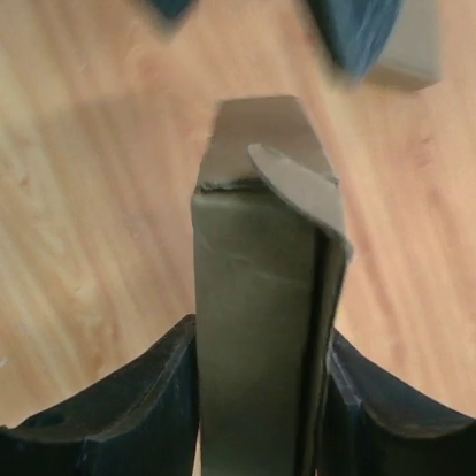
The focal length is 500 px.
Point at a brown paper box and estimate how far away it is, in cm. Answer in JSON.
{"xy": [273, 251], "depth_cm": 9.2}
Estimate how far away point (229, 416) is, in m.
0.111
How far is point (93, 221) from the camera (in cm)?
23.3
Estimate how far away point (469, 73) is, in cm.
42.7
